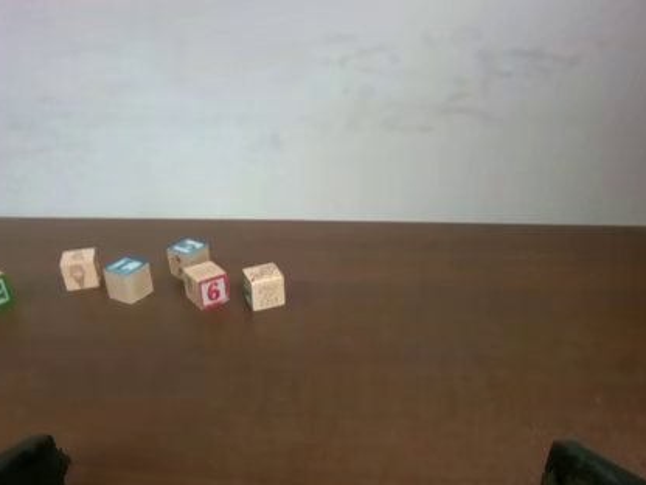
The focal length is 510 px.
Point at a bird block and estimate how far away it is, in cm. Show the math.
Location: (205, 279)
Edge pixels: (202, 263), (211, 307)
Size in pixels = sqrt((211 - 202)^2 + (307 - 263)^2) = 45 px
Actual size: about 4.1 cm
Depth = focal length * actual size / size in pixels = 510 * 4.1 / 45 = 46.5 cm
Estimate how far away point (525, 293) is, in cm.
47.3
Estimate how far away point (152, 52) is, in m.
0.55
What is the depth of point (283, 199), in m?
0.62
